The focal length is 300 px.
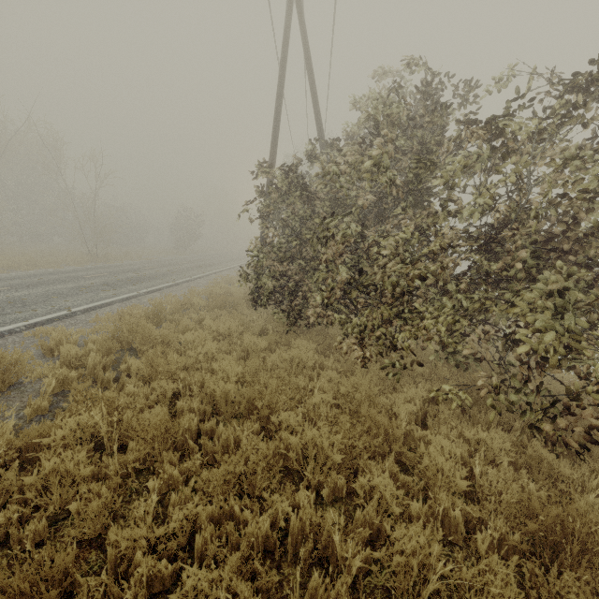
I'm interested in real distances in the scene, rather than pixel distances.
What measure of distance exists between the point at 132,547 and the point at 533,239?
5.67 metres

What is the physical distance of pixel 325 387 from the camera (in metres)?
5.10

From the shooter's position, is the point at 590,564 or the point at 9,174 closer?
the point at 590,564

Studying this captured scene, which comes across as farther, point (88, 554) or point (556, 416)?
point (556, 416)

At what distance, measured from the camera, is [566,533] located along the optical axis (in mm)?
2529

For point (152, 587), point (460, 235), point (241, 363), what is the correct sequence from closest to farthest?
1. point (152, 587)
2. point (460, 235)
3. point (241, 363)

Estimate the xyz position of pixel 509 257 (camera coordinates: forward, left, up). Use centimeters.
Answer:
(404, -284, 56)

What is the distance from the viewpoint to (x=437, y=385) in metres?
5.43

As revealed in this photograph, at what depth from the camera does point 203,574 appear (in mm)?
2223

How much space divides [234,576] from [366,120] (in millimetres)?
6679

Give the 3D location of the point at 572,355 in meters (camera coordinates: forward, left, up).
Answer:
(3.84, -3.50, -0.71)

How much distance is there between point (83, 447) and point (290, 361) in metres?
3.67

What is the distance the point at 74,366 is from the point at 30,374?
0.59m

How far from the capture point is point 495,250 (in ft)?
15.9

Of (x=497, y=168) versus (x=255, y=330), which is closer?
(x=497, y=168)

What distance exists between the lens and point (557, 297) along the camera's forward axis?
144 inches

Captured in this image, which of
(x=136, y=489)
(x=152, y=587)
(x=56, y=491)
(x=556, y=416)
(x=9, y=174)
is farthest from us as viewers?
(x=9, y=174)

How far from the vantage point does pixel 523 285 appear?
15.4ft

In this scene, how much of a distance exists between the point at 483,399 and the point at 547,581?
293 cm

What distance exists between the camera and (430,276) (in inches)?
174

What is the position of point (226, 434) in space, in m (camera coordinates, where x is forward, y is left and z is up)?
(3.73, 0.92, -1.69)

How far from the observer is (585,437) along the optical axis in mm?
3611

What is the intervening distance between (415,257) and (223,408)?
3818mm
